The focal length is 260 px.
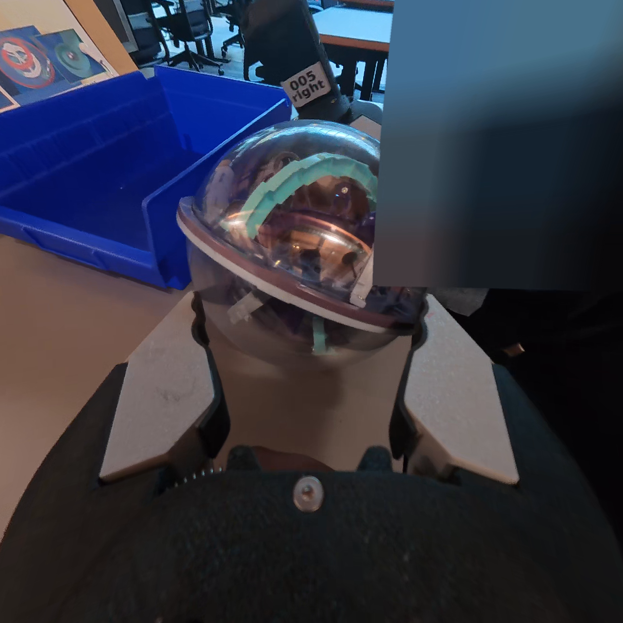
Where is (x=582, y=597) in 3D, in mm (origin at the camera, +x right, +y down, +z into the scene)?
(43, 45, 41)

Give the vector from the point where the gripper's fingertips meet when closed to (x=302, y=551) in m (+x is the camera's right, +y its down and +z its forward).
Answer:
(-0.001, 0.054, -0.109)

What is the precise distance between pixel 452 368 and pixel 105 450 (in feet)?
0.314

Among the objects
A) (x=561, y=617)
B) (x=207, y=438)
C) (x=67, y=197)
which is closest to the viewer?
(x=561, y=617)

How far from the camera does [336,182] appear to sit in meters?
0.123

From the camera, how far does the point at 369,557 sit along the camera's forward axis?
4.2cm

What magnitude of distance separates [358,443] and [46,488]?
17.2cm

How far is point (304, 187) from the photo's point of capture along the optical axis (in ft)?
0.396

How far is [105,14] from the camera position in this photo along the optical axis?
65.0 cm

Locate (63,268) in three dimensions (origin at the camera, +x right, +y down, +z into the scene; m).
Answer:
(-0.258, -0.045, 0.272)

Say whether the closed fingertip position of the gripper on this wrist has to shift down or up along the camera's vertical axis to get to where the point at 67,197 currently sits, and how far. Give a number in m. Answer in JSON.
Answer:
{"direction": "up", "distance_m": 0.118}

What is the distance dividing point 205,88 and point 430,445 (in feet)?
1.609

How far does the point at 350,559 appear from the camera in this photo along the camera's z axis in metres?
0.042

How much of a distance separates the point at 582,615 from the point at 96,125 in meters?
0.488

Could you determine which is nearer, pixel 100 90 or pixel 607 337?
pixel 607 337

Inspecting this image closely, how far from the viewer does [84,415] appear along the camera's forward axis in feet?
0.223

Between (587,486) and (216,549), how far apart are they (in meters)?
0.075

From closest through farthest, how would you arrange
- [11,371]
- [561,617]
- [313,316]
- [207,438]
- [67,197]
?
[561,617], [207,438], [313,316], [11,371], [67,197]

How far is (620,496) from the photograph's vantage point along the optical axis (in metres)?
0.169

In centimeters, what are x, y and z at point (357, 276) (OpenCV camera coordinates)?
(2.0, -1.5, 11.2)

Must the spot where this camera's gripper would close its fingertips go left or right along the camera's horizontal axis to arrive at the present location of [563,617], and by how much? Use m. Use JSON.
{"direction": "right", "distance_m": 0.037}

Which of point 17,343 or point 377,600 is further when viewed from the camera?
point 17,343

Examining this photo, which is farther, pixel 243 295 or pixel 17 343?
pixel 17 343

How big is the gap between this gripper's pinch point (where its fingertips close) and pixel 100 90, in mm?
384

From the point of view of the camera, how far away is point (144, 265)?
214 mm

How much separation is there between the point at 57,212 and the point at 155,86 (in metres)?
0.227

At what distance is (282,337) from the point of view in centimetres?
12.2
